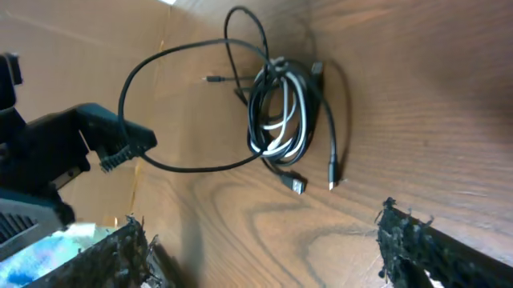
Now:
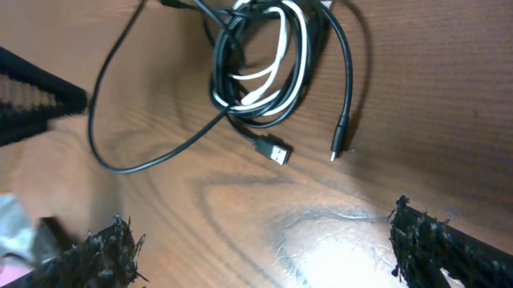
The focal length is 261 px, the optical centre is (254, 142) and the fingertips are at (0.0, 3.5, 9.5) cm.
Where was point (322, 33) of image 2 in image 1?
[317, 90]
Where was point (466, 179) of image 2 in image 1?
[424, 196]
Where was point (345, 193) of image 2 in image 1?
[345, 213]
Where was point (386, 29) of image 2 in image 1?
[359, 81]
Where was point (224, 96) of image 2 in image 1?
[258, 143]
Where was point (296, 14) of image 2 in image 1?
[294, 81]
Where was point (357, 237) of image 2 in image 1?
[355, 248]
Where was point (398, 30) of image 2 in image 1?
[367, 81]
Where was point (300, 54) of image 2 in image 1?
[300, 109]
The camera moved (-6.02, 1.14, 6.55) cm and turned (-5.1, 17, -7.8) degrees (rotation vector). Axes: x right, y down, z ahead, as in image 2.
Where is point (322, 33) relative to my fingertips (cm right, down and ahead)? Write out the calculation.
Same point in image 1: (317, 90)
Lens distortion: small
With the camera's turn undone = (317, 90) rotated by (5.1, -17, 7.8) degrees = (247, 71)
Parallax in x = 247 − 322 = -75 px
Pixels from centre = 247 − 254 = -7 px
Depth = (focal length × move right − pixels from centre × move ahead) / parallax = (261 × (-6.02) − (-7) × 6.55) / (-75) = (-1571.22 − (-45.85)) / (-75) = -1525.37 / (-75) = 20.3 cm
Right of the camera = (x − centre x) × depth / focal length = (322 − 254) × 20.3 / 261 = 5.3 cm
Down from the camera = (y − centre y) × depth / focal length = (33 − 142) × 20.3 / 261 = -8.5 cm
From the fingertips = (right, down, depth) − fingertips = (5.3, -8.5, 20.3) − (0.0, 3.5, 9.5) = (5.3, -12.0, 10.8) cm
Would the fingertips close on that exact spot? no
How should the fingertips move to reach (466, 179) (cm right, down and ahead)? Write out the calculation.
Same point in image 1: (424, 196)
Lens distortion: small
With the camera's turn undone = (424, 196) rotated by (5.1, -17, 7.8) degrees = (322, 181)
Parallax in x = 322 − 466 = -144 px
Pixels from centre = 322 − 254 = 68 px
Depth = (focal length × move right − pixels from centre × move ahead) / parallax = (261 × (-6.02) − 68 × 6.55) / (-144) = (-1571.22 − 445.4) / (-144) = -2016.62 / (-144) = 14.0 cm
Right of the camera ≈ 11.6 cm
Down from the camera ≈ 2.0 cm
From the fingertips = (right, down, depth) − fingertips = (11.6, 2.0, 14.0) − (0.0, 3.5, 9.5) = (11.6, -1.5, 4.5) cm
Would the fingertips close on that exact spot? no
